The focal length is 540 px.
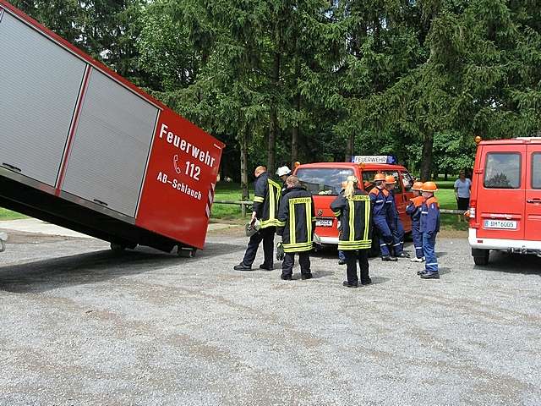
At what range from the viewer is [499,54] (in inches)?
586

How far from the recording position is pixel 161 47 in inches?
1194

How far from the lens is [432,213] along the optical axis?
8570 mm

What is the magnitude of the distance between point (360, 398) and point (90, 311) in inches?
146

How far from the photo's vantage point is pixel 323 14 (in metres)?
18.0

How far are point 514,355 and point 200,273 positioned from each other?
5.24 meters

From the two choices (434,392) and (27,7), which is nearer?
(434,392)

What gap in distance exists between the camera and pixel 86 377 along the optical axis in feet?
14.3

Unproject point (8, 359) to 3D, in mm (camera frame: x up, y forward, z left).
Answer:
(-1371, 4781, 2300)

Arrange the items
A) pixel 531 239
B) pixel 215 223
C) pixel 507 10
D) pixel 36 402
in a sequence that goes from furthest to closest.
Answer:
pixel 215 223 > pixel 507 10 > pixel 531 239 > pixel 36 402

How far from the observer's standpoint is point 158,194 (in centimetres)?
931

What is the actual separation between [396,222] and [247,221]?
328 inches

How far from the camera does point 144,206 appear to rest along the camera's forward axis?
899cm

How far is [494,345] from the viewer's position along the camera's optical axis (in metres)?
5.18

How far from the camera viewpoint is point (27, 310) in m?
6.42

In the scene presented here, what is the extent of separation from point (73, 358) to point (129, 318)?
4.29ft

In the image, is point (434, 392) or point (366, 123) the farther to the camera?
point (366, 123)

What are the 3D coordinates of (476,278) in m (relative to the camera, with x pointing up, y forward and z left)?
(-1.19, 8.54, -3.23)

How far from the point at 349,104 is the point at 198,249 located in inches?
320

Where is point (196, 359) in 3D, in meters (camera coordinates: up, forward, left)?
(-1.38, 4.80, 0.65)

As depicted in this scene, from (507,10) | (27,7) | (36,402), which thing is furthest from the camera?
(27,7)

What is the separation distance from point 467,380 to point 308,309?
2449mm

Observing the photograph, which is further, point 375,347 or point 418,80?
point 418,80
